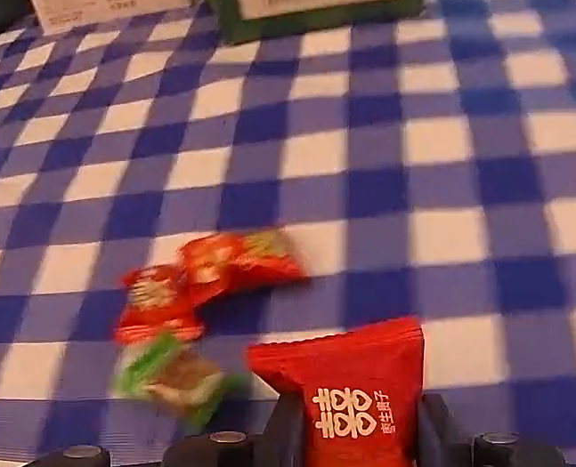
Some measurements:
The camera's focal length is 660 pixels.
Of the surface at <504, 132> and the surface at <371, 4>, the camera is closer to the surface at <504, 132>.
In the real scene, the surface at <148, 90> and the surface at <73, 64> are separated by 92 millimeters, point to point.
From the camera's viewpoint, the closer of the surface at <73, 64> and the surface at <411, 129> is the surface at <411, 129>.
